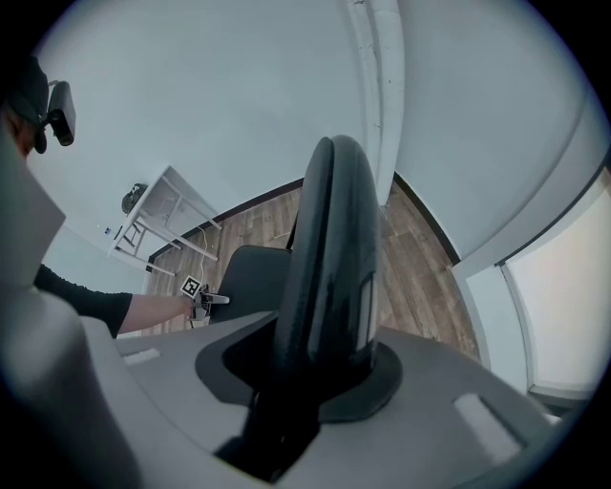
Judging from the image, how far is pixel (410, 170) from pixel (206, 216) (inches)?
69.4
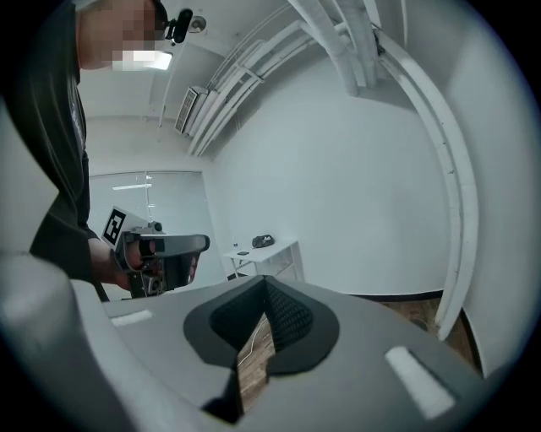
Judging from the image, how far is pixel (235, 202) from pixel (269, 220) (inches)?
34.4
